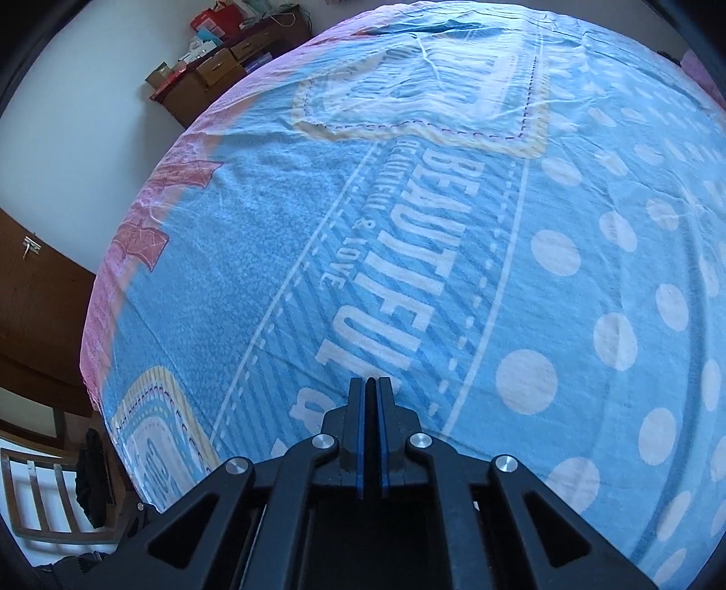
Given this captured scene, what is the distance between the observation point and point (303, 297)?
0.164 metres

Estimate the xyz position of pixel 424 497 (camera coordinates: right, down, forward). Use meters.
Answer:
(0.016, 0.052, 0.064)

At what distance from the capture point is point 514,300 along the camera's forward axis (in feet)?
0.412

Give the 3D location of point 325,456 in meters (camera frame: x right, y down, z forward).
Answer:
(-0.012, 0.042, 0.073)

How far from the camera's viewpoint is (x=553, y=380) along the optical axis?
10.4cm

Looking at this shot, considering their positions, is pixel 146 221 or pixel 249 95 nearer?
pixel 146 221

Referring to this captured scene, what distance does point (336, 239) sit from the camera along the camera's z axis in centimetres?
17.2

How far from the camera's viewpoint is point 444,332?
0.436 ft

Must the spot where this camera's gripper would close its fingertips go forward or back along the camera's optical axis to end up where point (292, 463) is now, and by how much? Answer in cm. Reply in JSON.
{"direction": "back", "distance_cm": 6.2}

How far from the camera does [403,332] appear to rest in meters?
0.140

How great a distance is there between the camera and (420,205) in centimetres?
16.4

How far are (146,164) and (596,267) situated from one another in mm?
2288

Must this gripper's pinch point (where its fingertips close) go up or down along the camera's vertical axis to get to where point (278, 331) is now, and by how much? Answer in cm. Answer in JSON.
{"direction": "up", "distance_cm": 2.5}

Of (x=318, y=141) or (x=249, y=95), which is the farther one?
(x=249, y=95)

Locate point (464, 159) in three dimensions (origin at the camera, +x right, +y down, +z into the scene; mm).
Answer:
(69, -107, 168)

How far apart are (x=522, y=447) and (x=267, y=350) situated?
146mm

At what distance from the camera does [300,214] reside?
183 millimetres

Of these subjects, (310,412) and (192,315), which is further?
(192,315)

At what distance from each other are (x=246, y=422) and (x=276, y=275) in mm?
94

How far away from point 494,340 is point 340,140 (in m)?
0.195

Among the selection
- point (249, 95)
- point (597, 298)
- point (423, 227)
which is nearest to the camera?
point (597, 298)

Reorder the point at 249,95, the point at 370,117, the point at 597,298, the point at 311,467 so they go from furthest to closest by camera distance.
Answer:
1. the point at 249,95
2. the point at 370,117
3. the point at 597,298
4. the point at 311,467

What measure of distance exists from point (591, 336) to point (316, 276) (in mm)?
157

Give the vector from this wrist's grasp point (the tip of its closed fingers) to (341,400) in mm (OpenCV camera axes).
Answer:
(-13, 8, 5)

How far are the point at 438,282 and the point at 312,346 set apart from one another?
7.6 cm

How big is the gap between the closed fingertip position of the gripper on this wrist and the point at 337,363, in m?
0.023

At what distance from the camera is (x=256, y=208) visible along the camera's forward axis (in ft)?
0.640
